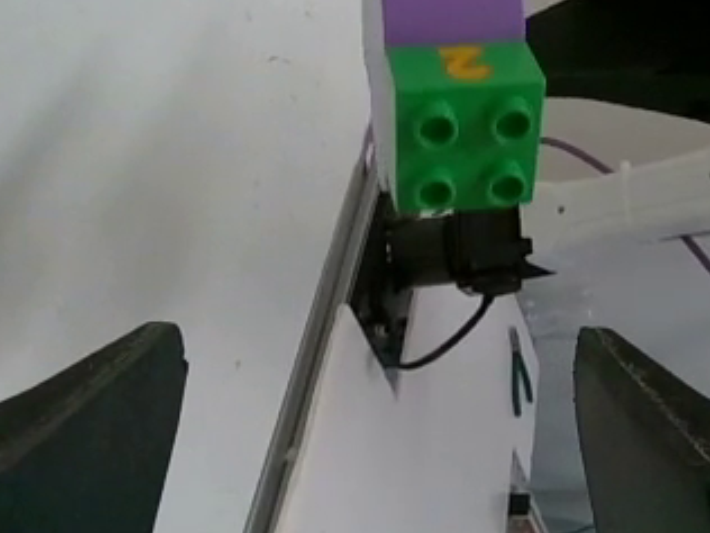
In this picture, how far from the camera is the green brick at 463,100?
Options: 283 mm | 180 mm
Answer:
180 mm
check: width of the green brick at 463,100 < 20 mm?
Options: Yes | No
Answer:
No
